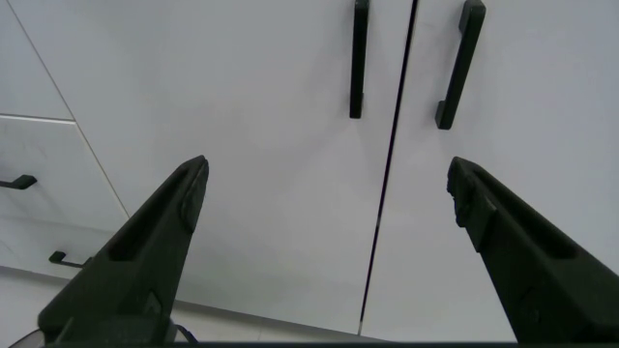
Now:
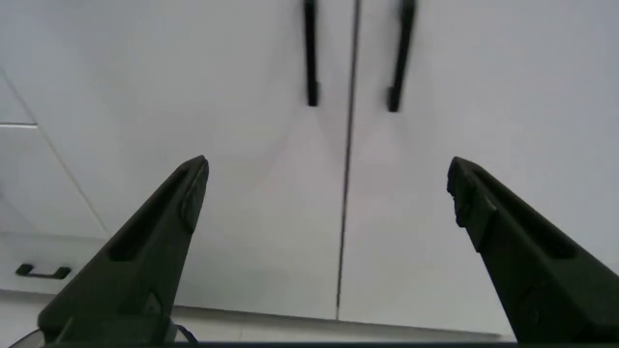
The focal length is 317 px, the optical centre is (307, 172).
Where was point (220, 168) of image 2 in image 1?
[251, 174]
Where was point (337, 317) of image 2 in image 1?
[359, 332]
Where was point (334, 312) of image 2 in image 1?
[357, 326]
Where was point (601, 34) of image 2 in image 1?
out of view
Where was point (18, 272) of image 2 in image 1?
[51, 259]
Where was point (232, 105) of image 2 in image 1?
[269, 111]
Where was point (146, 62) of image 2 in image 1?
[184, 63]
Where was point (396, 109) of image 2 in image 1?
[446, 127]
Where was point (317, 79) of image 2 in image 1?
[362, 90]
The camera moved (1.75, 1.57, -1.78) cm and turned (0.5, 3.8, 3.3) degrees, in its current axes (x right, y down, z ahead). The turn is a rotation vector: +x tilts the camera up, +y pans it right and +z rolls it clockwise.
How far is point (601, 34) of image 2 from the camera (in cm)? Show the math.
In image 1: out of view, so can't triangulate
Depth by eye ≈ 26.6 cm
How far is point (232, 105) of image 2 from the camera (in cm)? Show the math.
In image 1: (269, 111)
Lens distortion: small
With the camera's turn undone = (269, 111) rotated by (-0.5, -3.8, -3.3) degrees = (244, 116)
Disparity in x = 244 - 232 = 12 px
Pixels from centre = 244 - 307 = -63 px
Depth = (focal length · move right - pixels from centre · move ahead) / disparity = (317 · 1.75 - (-63) · (-1.78)) / 12 = (554.75 - 112.14) / 12 = 442.61 / 12 = 36.9 cm
